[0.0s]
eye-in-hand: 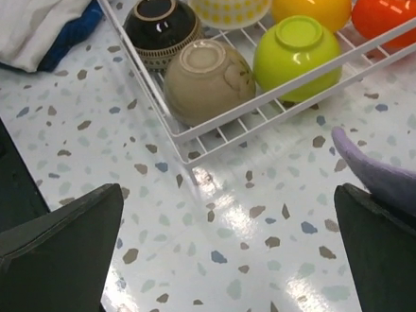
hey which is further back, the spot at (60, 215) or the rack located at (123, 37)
Of the two, the spot at (60, 215) and the rack located at (123, 37), the farther is the rack located at (123, 37).
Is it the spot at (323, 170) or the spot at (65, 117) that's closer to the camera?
Of the two, the spot at (323, 170) and the spot at (65, 117), the one nearest the camera is the spot at (323, 170).
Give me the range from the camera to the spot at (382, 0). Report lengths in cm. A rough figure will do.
The distance between the lens and the spot at (382, 0) is 44 cm.
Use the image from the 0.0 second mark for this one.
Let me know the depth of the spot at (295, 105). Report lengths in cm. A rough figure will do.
Along the camera's viewing axis, the spot at (295, 105) is 45 cm out.
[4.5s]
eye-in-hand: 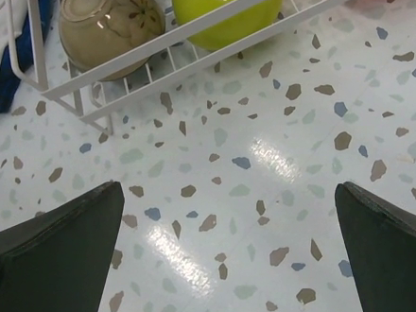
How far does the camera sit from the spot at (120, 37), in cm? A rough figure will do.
The camera depth at the spot at (120, 37) is 35 cm.
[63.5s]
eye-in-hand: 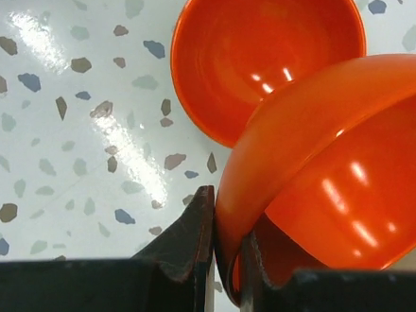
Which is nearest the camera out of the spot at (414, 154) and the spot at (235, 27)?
Of the spot at (414, 154) and the spot at (235, 27), nearest the camera position is the spot at (414, 154).
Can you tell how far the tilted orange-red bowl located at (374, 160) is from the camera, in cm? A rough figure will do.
The tilted orange-red bowl located at (374, 160) sits 17 cm from the camera.
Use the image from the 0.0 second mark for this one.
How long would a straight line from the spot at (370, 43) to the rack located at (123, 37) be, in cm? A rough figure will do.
The straight-line distance between the spot at (370, 43) and the rack located at (123, 37) is 28 cm.
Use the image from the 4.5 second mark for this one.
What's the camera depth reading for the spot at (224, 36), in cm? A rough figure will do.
The spot at (224, 36) has a depth from the camera of 34 cm.
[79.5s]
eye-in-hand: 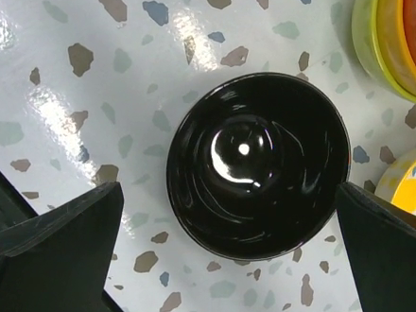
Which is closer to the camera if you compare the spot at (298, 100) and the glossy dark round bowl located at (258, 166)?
Between the spot at (298, 100) and the glossy dark round bowl located at (258, 166), the one closer to the camera is the spot at (298, 100).
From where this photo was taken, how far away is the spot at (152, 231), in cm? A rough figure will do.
From the viewpoint of this photo, the spot at (152, 231) is 27 cm away.
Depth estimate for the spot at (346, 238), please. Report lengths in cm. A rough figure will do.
Seen from the camera, the spot at (346, 238) lies at a depth of 14 cm.
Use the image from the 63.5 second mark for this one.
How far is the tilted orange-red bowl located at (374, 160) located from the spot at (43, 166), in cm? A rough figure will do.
The Euclidean distance from the tilted orange-red bowl located at (374, 160) to the spot at (43, 166) measures 26 cm.
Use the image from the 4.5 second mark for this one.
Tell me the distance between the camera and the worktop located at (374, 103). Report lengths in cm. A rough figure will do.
The worktop located at (374, 103) is at a depth of 34 cm.
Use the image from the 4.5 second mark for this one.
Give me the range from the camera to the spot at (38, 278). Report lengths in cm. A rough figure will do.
The range from the camera to the spot at (38, 278) is 9 cm.
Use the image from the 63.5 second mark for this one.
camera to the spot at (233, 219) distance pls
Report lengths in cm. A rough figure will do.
The image puts the spot at (233, 219) at a depth of 10 cm.
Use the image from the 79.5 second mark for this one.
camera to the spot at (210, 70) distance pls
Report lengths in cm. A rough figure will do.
The spot at (210, 70) appears at a camera distance of 25 cm.
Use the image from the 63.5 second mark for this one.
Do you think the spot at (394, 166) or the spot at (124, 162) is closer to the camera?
Comparing the spot at (394, 166) with the spot at (124, 162), the nearer to the camera is the spot at (394, 166).
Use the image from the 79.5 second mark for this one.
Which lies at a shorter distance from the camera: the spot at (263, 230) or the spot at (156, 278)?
Comparing how far the spot at (263, 230) and the spot at (156, 278) are from the camera, the nearer is the spot at (263, 230).
